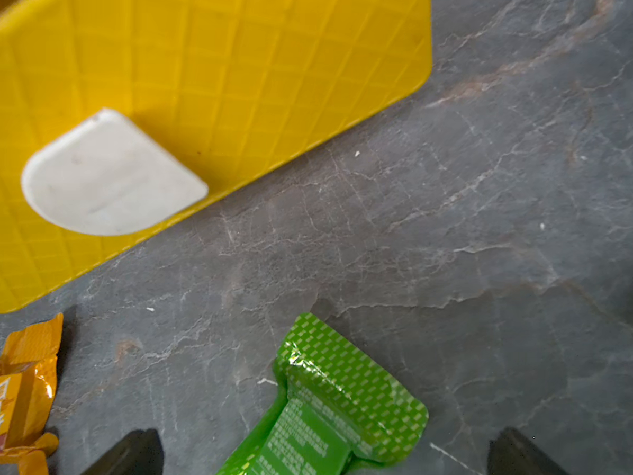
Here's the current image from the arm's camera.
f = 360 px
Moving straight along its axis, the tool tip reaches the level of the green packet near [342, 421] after 41 mm.
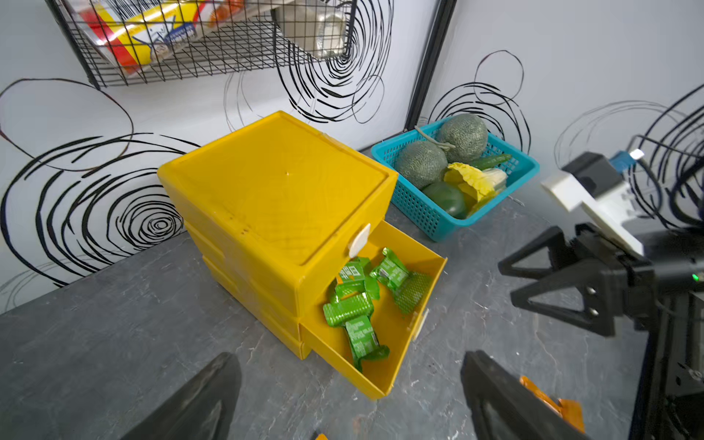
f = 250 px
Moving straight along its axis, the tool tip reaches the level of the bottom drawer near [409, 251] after 250 mm.
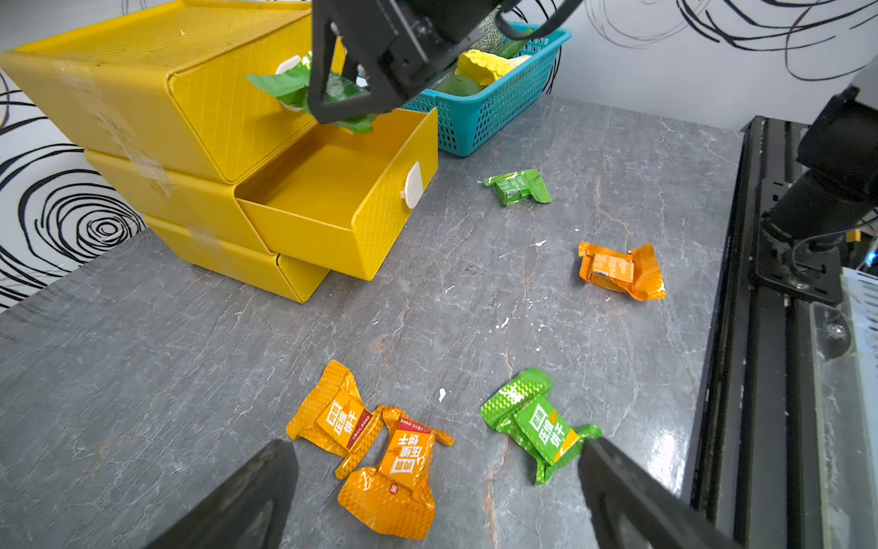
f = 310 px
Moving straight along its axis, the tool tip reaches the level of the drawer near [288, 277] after 221 mm.
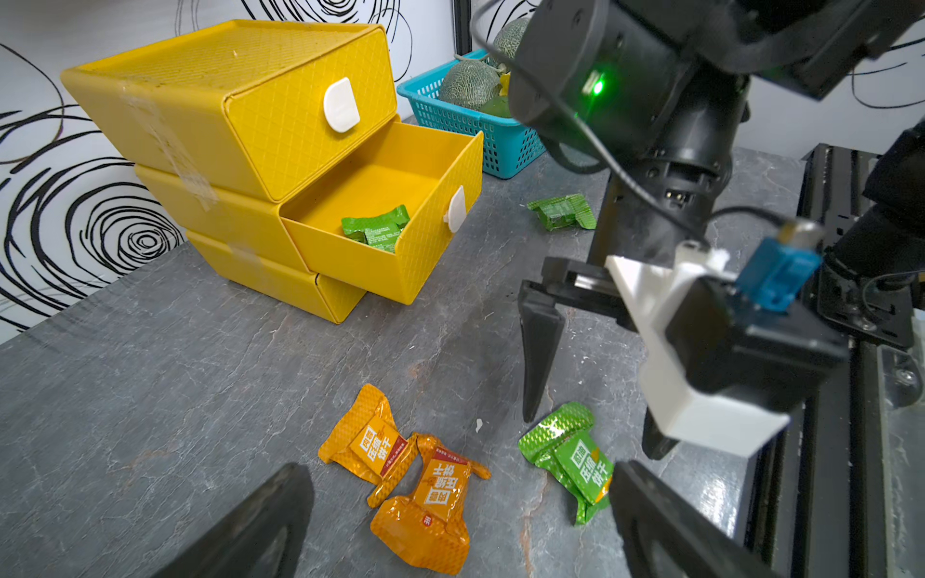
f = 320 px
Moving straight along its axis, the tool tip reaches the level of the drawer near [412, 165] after 361 mm.
